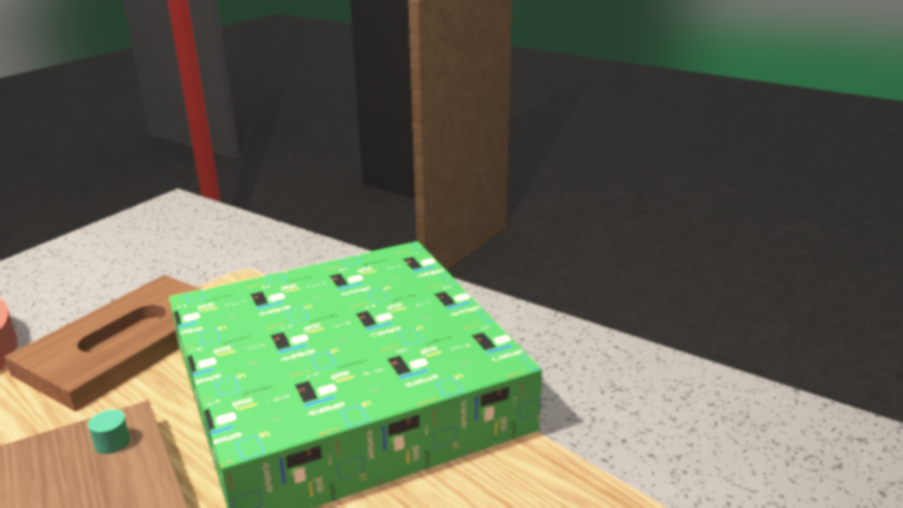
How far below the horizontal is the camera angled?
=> 28 degrees.
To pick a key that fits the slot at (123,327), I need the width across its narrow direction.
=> 2.5 centimeters.
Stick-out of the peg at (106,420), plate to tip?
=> 1.5 centimeters.
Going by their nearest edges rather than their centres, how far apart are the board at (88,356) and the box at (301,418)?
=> 0.5 centimeters.
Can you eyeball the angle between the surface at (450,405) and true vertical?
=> 1 degree.
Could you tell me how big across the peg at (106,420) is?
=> 1.8 centimeters.
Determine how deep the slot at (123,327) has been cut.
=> 1.1 centimeters.
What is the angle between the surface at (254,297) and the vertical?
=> 90 degrees.
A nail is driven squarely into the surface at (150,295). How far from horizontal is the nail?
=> 90 degrees.
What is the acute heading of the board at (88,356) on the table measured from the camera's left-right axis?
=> 57 degrees.
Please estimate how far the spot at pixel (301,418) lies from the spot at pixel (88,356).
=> 18.3 centimeters.
